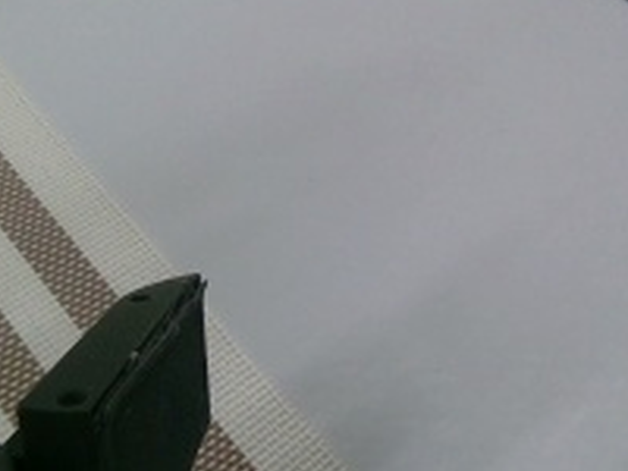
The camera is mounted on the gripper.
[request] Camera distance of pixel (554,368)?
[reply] 6.2 inches.
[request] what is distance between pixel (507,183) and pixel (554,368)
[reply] 2.1 inches.
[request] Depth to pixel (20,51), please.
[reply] 8.2 inches.
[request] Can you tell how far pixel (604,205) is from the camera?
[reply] 7.2 inches.
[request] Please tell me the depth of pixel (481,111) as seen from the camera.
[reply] 7.8 inches.
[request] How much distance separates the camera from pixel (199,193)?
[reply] 7.2 inches.
